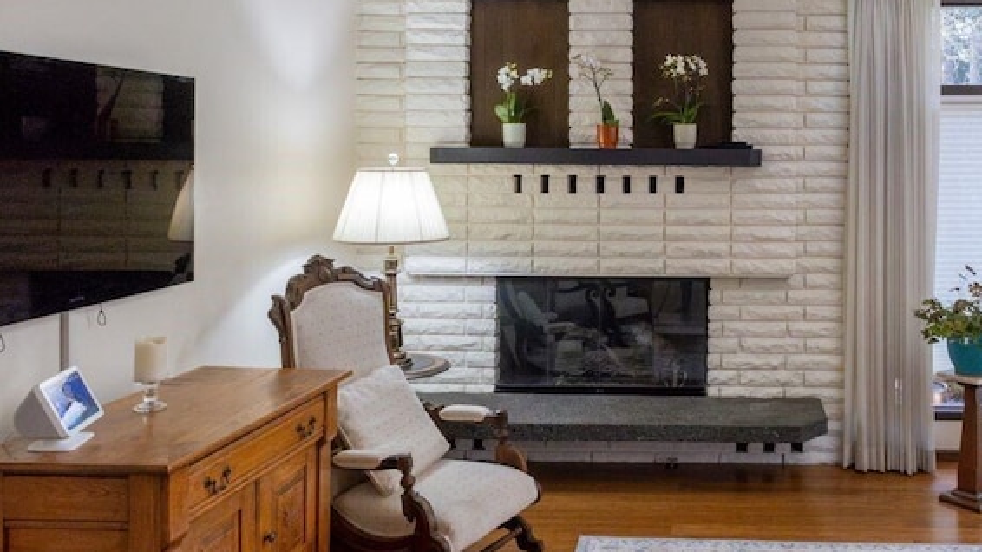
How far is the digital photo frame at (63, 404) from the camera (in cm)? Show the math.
Edge pixels: (17, 434), (91, 389)
True size ≈ 20.0 cm
Size in pixels = √((91 - 17)² + (434 - 389)²) = 87 px
Focal length ≈ 1100 px
Distance = focal length · true size / size in pixels = 1100 · 20.0 / 87 = 252.9 cm
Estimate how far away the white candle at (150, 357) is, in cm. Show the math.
Edge pixels: (150, 336), (150, 383)
True size ≈ 12.4 cm
Size in pixels = 383 - 336 = 47 px
Distance = focal length · true size / size in pixels = 1100 · 12.4 / 47 = 290.2 cm
